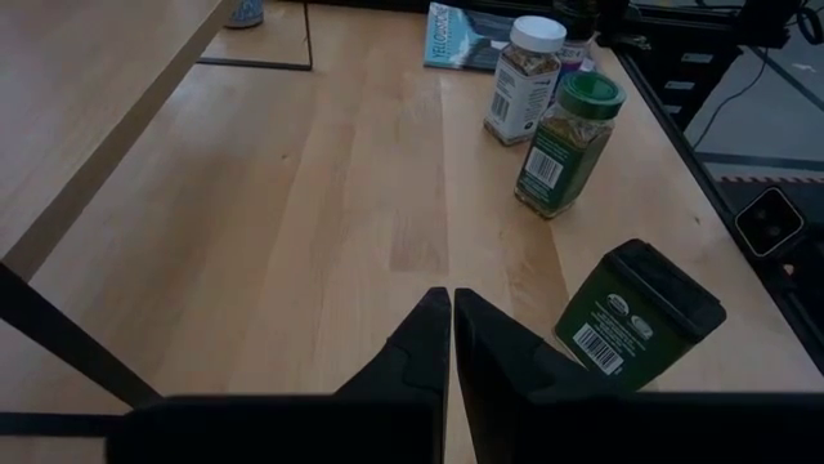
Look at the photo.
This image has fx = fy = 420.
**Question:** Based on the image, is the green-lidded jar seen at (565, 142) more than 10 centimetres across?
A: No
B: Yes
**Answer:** A

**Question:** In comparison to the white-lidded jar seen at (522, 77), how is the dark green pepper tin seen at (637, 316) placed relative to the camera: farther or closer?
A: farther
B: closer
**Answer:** B

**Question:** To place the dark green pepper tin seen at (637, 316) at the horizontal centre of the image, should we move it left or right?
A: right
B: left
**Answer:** B

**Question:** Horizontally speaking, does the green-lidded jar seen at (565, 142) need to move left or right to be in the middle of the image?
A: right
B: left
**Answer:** B

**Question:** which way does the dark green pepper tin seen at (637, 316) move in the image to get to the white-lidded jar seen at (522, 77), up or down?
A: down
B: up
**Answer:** B

